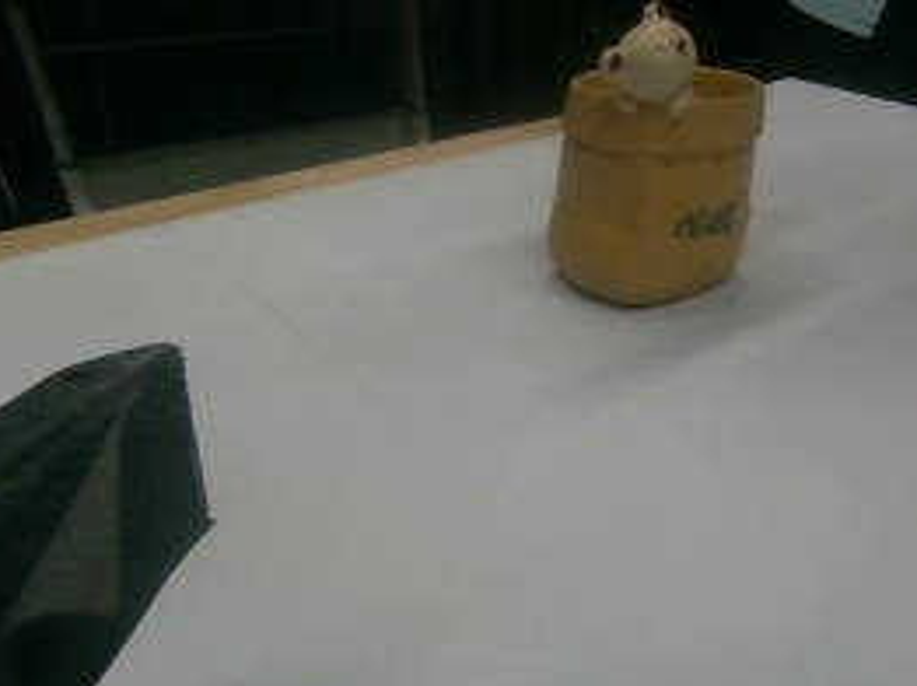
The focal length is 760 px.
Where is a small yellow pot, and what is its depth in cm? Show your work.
Position in the image: (649, 218)
Edges: (637, 302), (664, 108)
Apparent size = sqrt((664 - 637)^2 + (302 - 108)^2) = 196 px
Actual size ≈ 7.1 cm
Distance = focal length * actual size / apparent size = 760 * 7.1 / 196 = 27.5 cm
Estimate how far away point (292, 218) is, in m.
0.38
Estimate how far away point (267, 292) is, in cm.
31.1
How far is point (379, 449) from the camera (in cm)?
22.6
